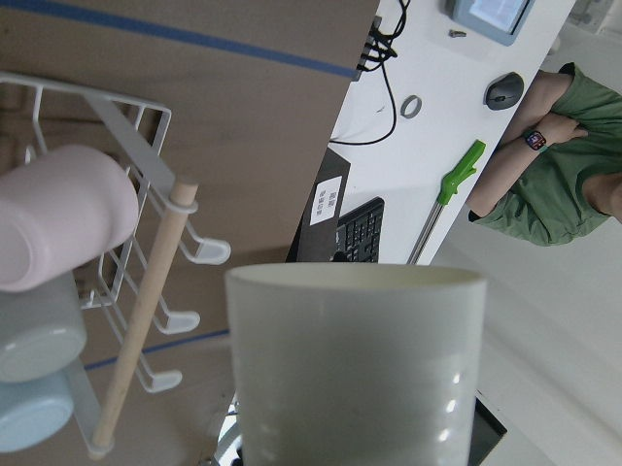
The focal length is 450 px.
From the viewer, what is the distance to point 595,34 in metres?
1.97

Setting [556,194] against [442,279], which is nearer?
[442,279]

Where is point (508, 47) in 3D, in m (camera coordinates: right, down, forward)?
(0.390, -0.367, 0.891)

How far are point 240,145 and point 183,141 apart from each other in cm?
6.7

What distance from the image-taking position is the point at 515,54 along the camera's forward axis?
36.32 inches

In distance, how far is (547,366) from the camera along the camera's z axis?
6.784ft

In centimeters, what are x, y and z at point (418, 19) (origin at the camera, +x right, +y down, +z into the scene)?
(16.3, -32.6, 69.0)

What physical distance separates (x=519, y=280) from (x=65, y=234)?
2.46 m

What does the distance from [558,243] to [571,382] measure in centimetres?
102.2

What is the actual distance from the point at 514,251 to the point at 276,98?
221.7 centimetres

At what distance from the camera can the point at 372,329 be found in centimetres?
11.1

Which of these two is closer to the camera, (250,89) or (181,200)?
(181,200)

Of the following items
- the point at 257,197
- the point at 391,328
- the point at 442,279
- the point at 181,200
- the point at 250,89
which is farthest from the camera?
the point at 257,197

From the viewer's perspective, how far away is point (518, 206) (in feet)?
4.11

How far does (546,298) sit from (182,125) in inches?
90.37

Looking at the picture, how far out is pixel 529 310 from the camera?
2307mm

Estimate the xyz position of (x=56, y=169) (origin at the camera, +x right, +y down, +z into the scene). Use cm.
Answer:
(-14.7, -3.6, 25.9)

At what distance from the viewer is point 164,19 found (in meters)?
0.36

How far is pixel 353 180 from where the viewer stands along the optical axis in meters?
0.82

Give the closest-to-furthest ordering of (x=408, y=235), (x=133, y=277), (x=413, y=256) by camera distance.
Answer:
1. (x=133, y=277)
2. (x=408, y=235)
3. (x=413, y=256)

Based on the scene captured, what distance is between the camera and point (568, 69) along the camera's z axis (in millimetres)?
1203

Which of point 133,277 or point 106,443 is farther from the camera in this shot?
point 133,277

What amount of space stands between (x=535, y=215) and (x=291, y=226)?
91.1 cm
